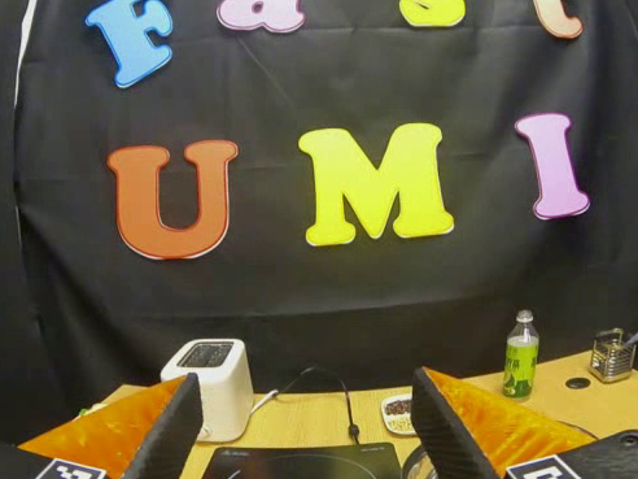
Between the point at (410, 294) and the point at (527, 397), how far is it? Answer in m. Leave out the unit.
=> 0.383
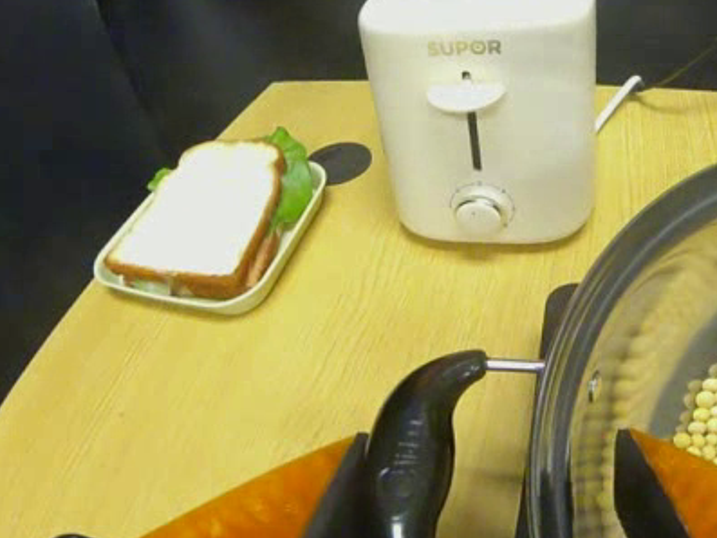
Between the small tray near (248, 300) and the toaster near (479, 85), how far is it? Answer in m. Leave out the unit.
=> 0.177
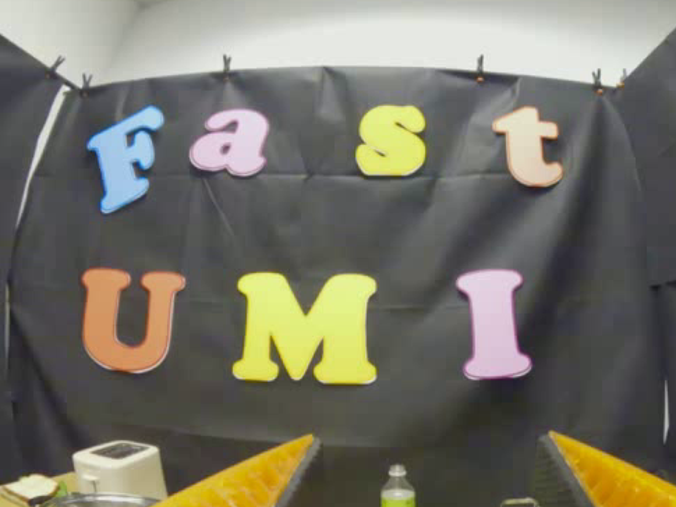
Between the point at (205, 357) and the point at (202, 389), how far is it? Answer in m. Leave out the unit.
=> 0.092
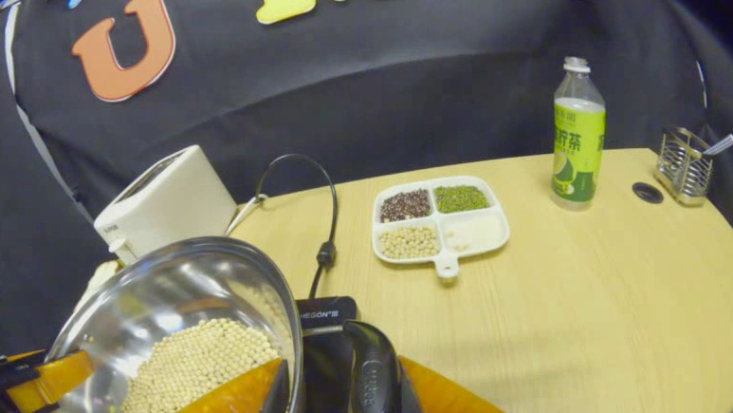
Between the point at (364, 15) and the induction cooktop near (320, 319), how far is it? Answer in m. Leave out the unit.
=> 0.554
